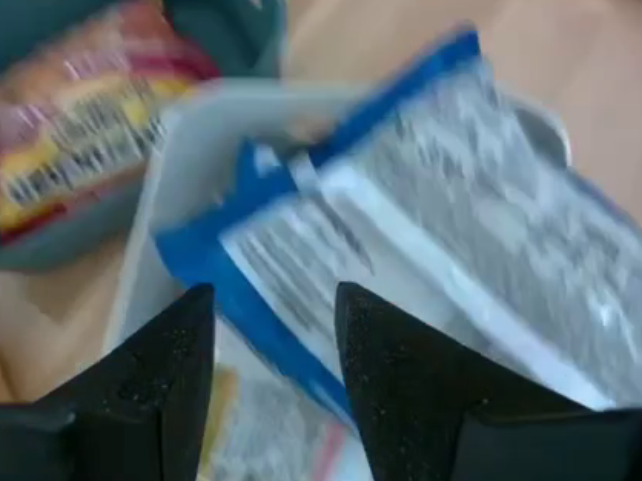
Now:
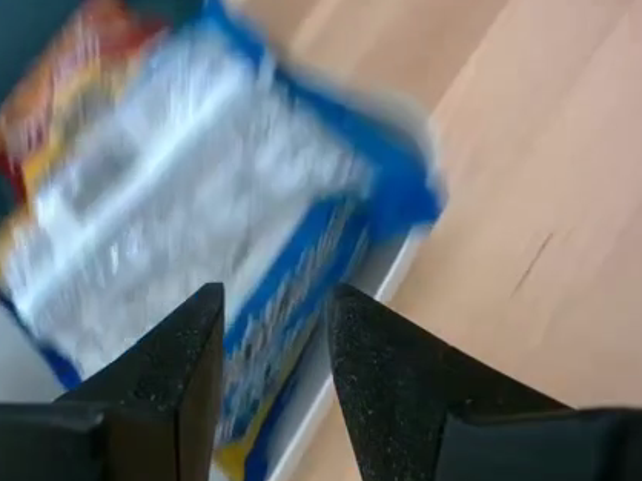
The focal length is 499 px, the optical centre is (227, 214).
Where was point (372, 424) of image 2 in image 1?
on the gripper
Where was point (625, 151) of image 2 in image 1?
[606, 164]
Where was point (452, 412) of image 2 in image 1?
on the gripper
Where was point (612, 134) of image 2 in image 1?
[592, 148]
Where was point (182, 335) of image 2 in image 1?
on the gripper
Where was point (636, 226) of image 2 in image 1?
hidden
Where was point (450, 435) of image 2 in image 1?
on the gripper
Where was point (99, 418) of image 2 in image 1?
on the gripper
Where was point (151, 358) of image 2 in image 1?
on the gripper
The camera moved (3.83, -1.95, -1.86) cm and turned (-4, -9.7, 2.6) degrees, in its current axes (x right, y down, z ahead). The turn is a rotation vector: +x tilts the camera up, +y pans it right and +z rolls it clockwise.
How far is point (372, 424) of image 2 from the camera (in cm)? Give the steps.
Same point in image 1: it moves with the camera, so can't triangulate
Depth by eye ≈ 8.0 cm
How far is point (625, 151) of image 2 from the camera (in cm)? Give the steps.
Same point in image 1: (606, 164)
Lens distortion: small
Corrected for the turn = (606, 164) rotated by (4, 9.7, -2.6) degrees = (762, 95)
Disparity in x = 762 − 625 = 137 px
Pixels from centre = 762 − 227 = 535 px
Depth = (focal length × move right − pixels from centre × move ahead) ÷ disparity = (499 × 3.83 − 535 × (-1.86)) ÷ 137 = (1911.17 − (-995.1)) ÷ 137 = 2906.27 ÷ 137 = 21.2 cm
